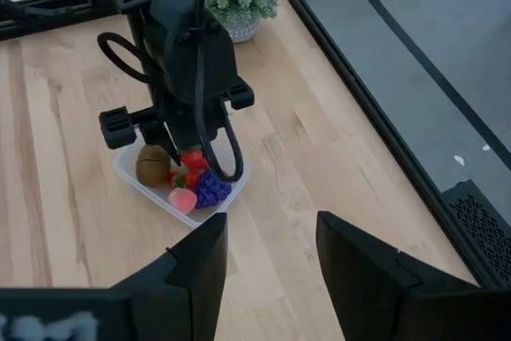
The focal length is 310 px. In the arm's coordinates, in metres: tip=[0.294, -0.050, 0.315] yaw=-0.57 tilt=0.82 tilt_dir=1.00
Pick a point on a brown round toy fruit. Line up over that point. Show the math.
Brown round toy fruit: pixel (152, 165)
Where the gripper would land: (249, 298)
Offset right in the image ≈ -0.134 m
Offset up in the image ≈ 0.166 m
Image right, in the arm's axes = (cos(yaw), sin(yaw)) = (cos(-0.57), sin(-0.57)) = (0.842, -0.540)
Image up, in the arm's axes = (-sin(yaw), cos(yaw)) = (0.540, 0.842)
Move = offset right × image right + offset up × image up = -0.134 × (0.842, -0.540) + 0.166 × (0.540, 0.842) = (-0.023, 0.212) m
Goal = tip + move = (0.294, -0.050) + (-0.023, 0.212) = (0.271, 0.162) m
Distance to move = √((-0.023)² + 0.212²) = 0.213 m
Lined up already (within 0.02 m)? 0.213 ≥ 0.02, so no
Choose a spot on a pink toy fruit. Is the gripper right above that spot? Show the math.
Pink toy fruit: pixel (182, 197)
Where the gripper would land: (249, 298)
Offset right in the image ≈ -0.090 m
Offset up in the image ≈ 0.120 m
Image right, in the arm's axes = (cos(yaw), sin(yaw)) = (cos(-0.57), sin(-0.57)) = (0.842, -0.540)
Image up, in the arm's axes = (-sin(yaw), cos(yaw)) = (0.540, 0.842)
Move = offset right × image right + offset up × image up = -0.090 × (0.842, -0.540) + 0.120 × (0.540, 0.842) = (-0.011, 0.150) m
Goal = tip + move = (0.294, -0.050) + (-0.011, 0.150) = (0.283, 0.100) m
Distance to move = √((-0.011)² + 0.150²) = 0.150 m
Lined up (within 0.02 m)? 0.150 ≥ 0.02, so no
